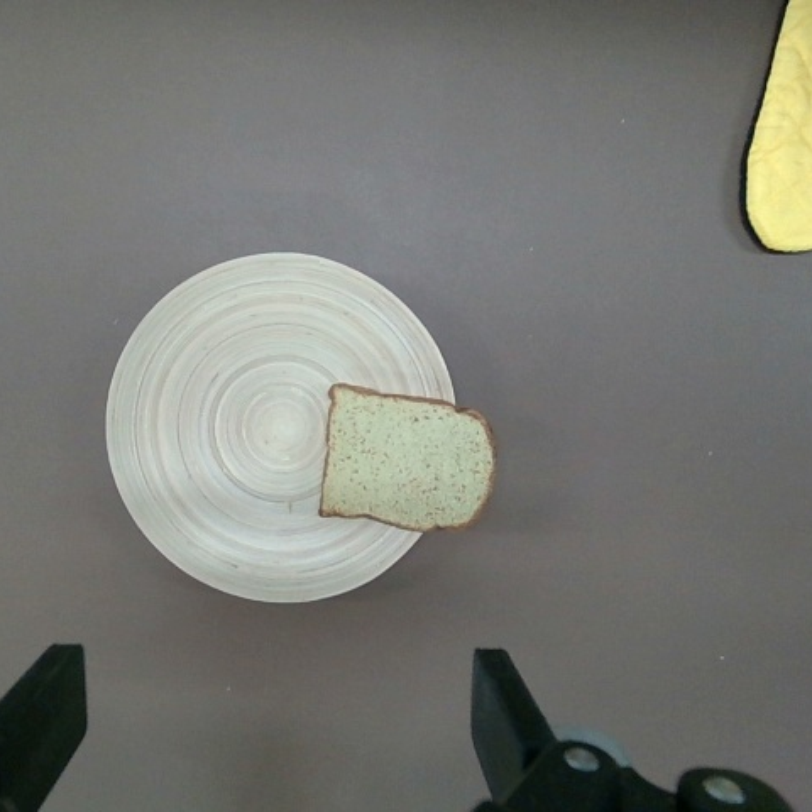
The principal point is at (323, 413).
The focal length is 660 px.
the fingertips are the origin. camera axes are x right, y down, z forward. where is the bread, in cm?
(8.0, -2.3, 37.3)
